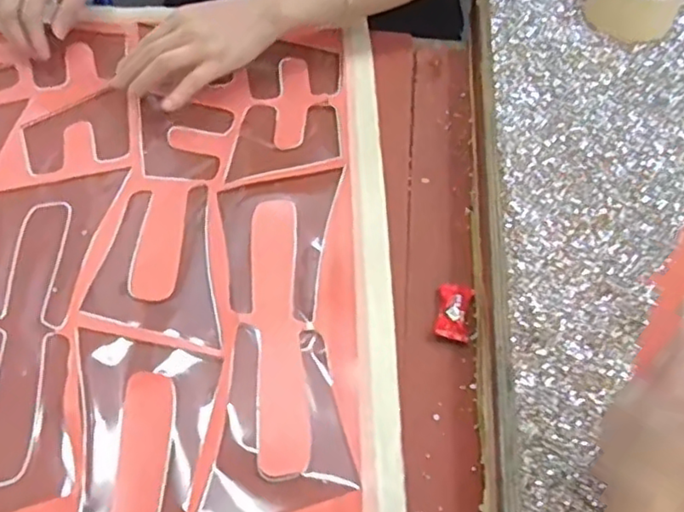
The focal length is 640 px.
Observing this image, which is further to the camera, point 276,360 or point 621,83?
point 621,83

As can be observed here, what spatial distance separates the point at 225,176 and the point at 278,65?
0.152 meters

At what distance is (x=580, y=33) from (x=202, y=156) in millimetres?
421

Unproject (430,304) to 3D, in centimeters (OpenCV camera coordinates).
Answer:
(7.2, 4.0, 52.4)

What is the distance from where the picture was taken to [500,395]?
44.4cm

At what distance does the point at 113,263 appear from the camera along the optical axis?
528 mm

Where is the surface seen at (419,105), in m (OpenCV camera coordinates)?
(0.078, -0.151, 0.637)

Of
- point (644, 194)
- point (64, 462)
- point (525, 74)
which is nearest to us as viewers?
point (64, 462)

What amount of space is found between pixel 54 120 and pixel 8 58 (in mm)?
100

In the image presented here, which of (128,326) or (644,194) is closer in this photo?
(128,326)

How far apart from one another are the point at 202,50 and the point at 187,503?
1.288 ft

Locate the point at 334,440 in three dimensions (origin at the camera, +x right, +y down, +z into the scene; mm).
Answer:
(-5, 132, 463)

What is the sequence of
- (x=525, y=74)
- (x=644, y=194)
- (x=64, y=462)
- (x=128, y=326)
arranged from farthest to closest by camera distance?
(x=525, y=74)
(x=644, y=194)
(x=128, y=326)
(x=64, y=462)

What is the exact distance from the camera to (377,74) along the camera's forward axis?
2.135 feet

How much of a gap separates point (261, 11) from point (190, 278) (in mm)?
269

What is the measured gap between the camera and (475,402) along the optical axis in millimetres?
481

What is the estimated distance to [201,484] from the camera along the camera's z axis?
44.1 centimetres

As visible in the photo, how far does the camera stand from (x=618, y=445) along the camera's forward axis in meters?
0.372

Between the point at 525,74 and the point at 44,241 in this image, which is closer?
the point at 44,241

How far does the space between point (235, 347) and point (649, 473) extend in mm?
290

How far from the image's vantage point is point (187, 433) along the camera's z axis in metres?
0.459

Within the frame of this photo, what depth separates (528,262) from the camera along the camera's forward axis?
1.716ft

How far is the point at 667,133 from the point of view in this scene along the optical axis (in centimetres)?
61.7
